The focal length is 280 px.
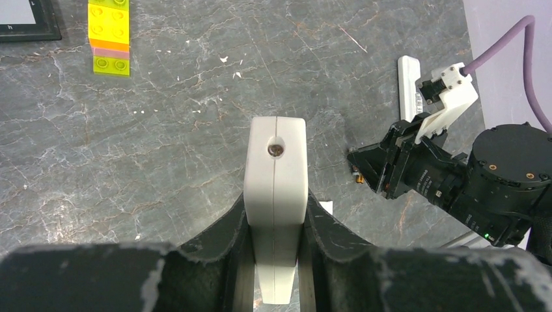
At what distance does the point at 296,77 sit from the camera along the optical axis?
0.400 meters

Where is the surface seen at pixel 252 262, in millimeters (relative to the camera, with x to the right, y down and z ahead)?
(-12, 45, 118)

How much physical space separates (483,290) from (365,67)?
0.481 m

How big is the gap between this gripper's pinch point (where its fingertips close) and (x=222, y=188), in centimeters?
19.9

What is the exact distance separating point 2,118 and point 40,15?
3.83 inches

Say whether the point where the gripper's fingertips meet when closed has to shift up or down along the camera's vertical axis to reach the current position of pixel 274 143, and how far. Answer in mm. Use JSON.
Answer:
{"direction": "up", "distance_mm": 23}

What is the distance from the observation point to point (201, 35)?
33.9 centimetres

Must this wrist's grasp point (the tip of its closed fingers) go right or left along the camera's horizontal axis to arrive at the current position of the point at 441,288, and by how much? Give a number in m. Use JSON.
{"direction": "right", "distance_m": 0.020}

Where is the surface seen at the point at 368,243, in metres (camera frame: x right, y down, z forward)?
(0.025, 0.024, 0.078)

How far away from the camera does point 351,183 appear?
0.433 metres

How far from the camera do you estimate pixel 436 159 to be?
297 mm

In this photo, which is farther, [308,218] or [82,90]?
[82,90]

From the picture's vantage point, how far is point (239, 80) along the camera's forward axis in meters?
0.358

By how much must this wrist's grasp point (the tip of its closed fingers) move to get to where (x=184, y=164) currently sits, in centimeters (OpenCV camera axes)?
(-10.6, -1.0, 16.8)

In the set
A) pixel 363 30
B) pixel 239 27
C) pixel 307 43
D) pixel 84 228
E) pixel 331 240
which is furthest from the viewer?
pixel 363 30

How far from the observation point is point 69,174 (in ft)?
0.873

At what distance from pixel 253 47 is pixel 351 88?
172 millimetres

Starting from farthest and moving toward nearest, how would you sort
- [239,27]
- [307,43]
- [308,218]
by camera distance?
[307,43], [239,27], [308,218]

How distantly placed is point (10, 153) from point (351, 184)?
0.397 meters

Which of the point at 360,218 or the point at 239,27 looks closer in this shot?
the point at 239,27

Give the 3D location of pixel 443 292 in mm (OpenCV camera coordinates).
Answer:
(18, 15, 31)

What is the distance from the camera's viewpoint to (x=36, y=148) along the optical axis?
0.256 metres

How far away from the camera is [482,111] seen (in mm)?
656

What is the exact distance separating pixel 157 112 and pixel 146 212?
10.9cm

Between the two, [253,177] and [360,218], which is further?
[360,218]

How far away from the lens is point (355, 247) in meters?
0.072

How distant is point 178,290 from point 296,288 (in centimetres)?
35.9
